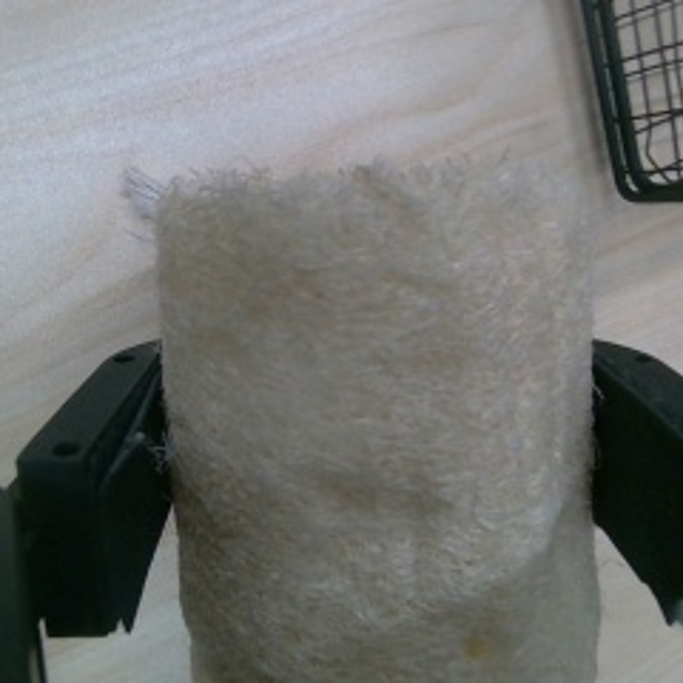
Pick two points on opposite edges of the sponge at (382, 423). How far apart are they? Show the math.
Actual span: about 5.6 cm
Endpoints: (173, 428), (591, 419)
Apparent span = sqrt((591 - 173)^2 + (428 - 419)^2) = 418 px
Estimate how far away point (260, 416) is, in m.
0.07
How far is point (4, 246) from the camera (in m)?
0.14
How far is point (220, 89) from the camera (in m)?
0.14
